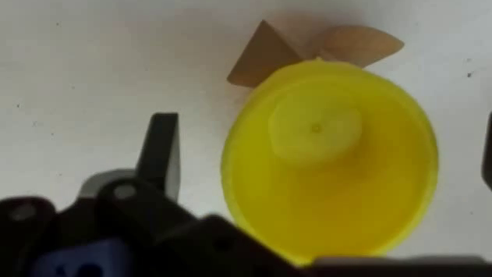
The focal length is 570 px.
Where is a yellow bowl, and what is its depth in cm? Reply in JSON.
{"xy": [330, 144], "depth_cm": 18.5}
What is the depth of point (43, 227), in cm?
10.3
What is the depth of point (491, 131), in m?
0.16
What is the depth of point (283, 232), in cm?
16.8
